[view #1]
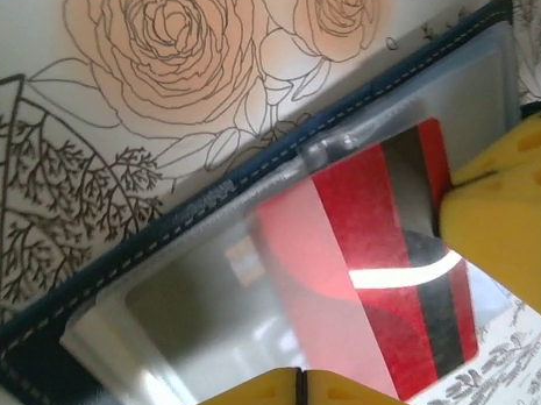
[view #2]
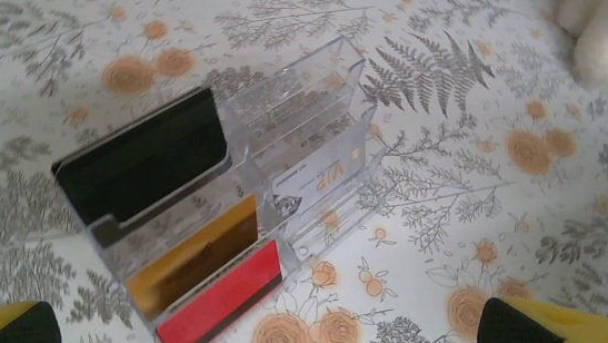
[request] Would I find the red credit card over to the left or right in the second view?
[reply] Left.
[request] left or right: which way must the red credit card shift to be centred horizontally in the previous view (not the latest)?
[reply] Left.
